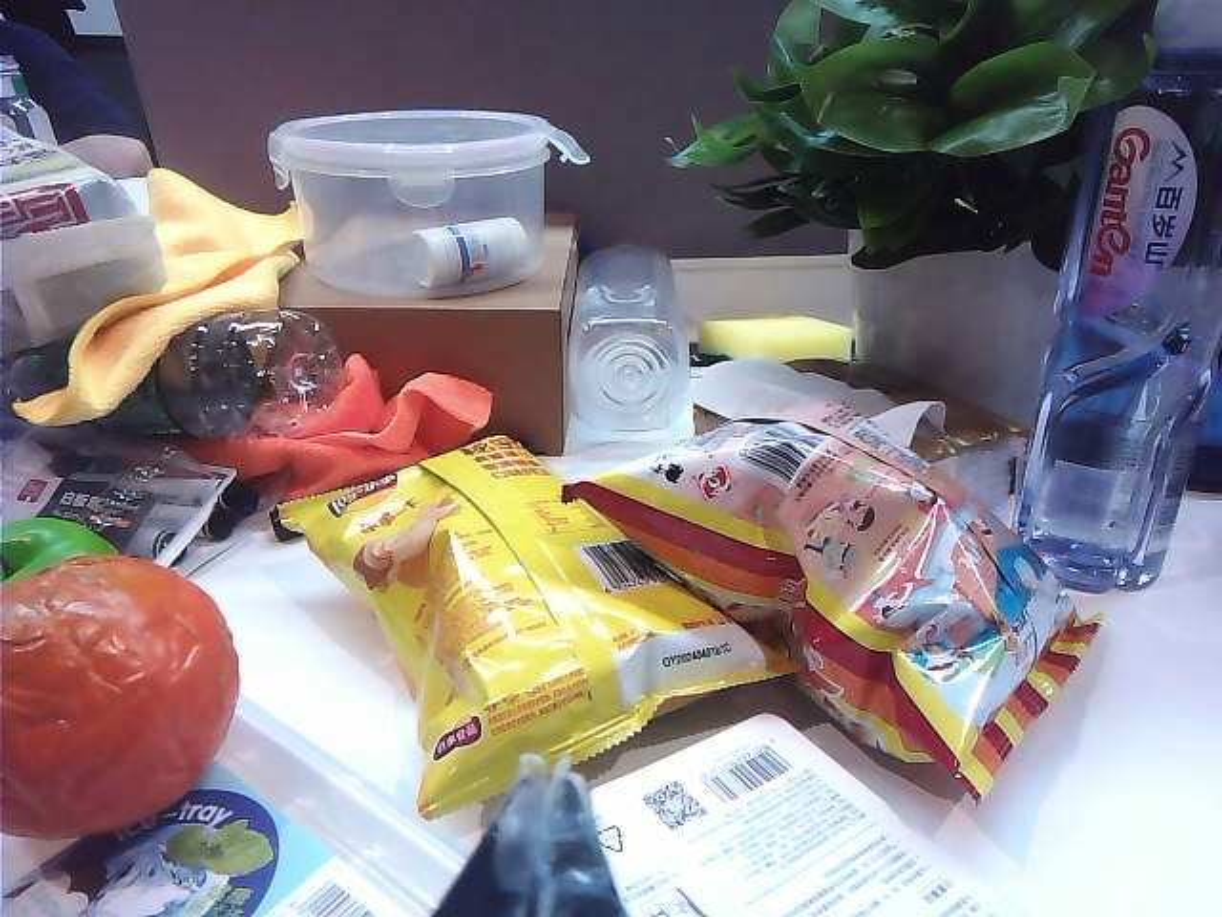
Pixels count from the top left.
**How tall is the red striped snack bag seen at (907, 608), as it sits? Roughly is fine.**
9 cm

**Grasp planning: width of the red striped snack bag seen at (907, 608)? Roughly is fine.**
8 cm

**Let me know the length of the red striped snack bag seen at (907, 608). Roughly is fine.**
14 cm

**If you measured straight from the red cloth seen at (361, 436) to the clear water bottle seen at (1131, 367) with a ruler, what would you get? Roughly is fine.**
35 cm

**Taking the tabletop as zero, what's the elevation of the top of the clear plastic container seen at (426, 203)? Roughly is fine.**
18 cm

